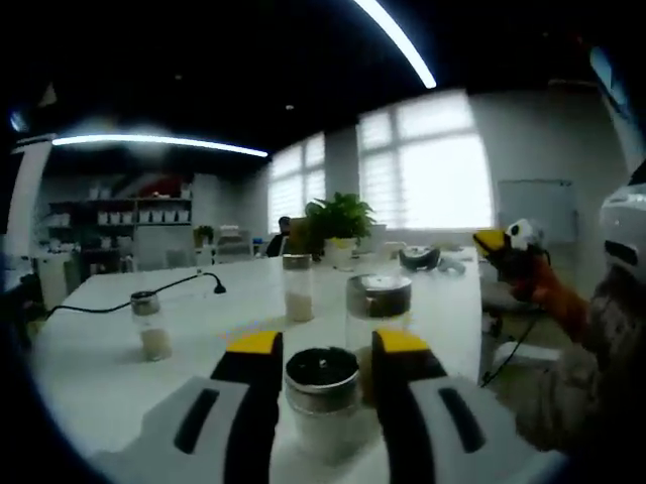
The white table at (202, 323) from the potted plant at (338, 217), distance?
Options: 0.28 m | 0.48 m | 1.40 m | 0.82 m
0.82 m
Looking at this photo, what's the depth of the potted plant at (338, 217)?
Options: 1.05 m | 0.35 m | 0.61 m
1.05 m
Give me the depth of the seasoning bottle at (323, 381).
Options: 0.09 m | 0.06 m
0.09 m
